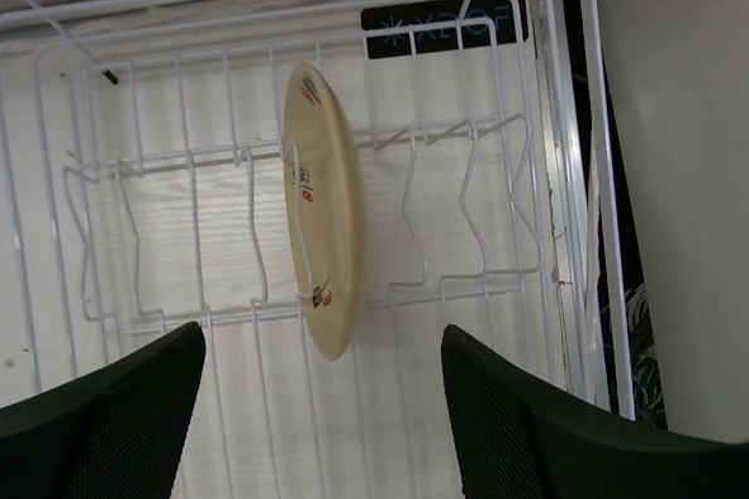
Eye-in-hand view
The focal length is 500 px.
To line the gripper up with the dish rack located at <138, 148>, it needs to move 135 mm to the left.
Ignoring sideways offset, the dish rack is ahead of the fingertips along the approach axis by 199 mm.
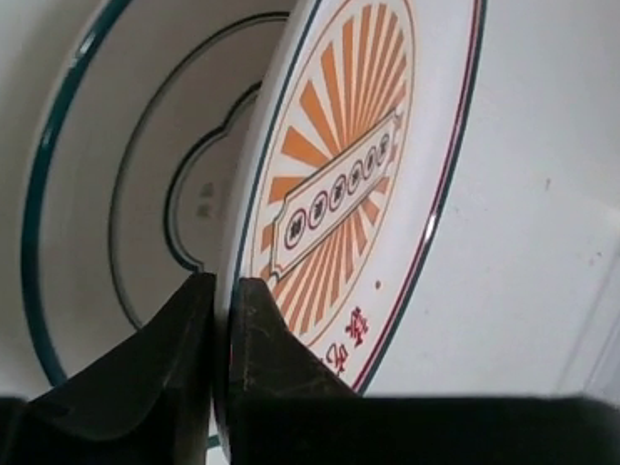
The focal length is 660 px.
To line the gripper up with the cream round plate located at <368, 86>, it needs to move 40 mm to the right.
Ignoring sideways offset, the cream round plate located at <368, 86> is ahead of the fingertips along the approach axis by 72 mm.
